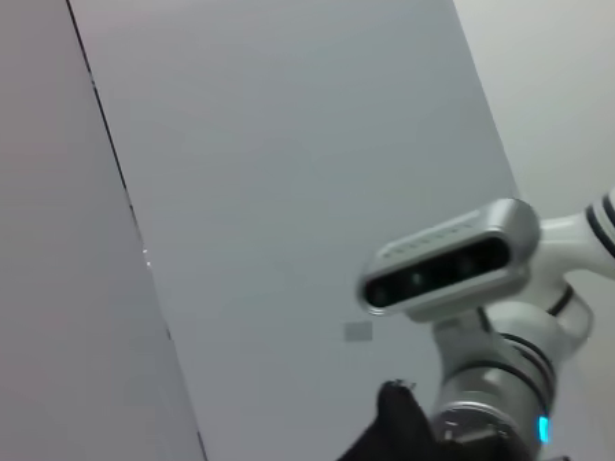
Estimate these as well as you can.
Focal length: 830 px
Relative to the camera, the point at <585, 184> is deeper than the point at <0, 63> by 126.2 cm.
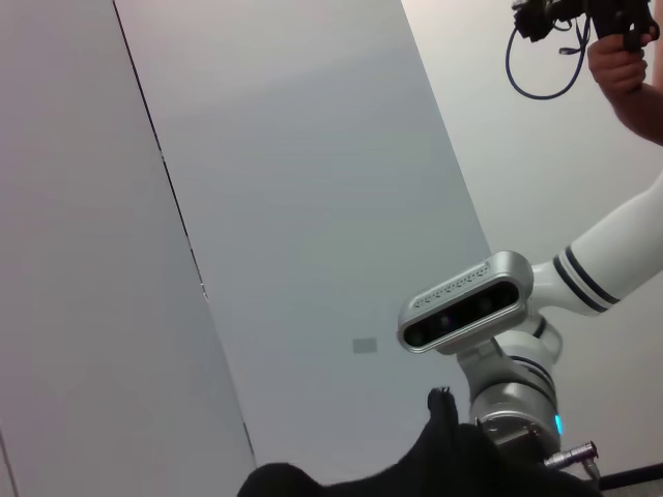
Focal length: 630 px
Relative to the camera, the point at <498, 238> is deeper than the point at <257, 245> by 117.4 cm.
